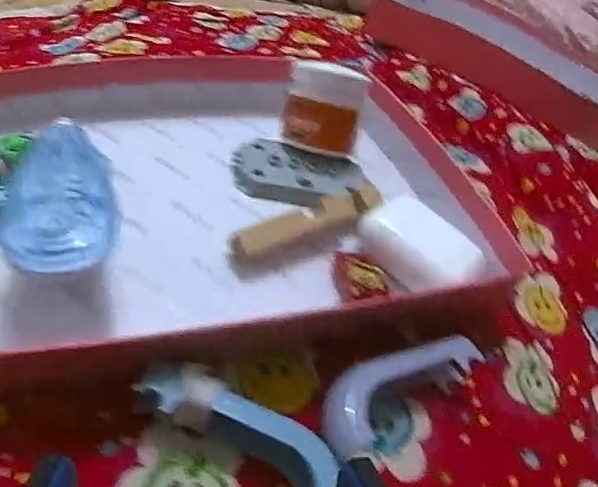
Operator: Hey, which is nearer the camera, point [48, 239] or the jar? Answer "null" if you can't see it.
Robot: point [48, 239]
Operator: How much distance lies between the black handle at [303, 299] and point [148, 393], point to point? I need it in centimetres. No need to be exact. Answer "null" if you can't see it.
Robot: null
Operator: Find the white case and give the pixel. Answer "null" if you can't see it.
Robot: [421, 243]
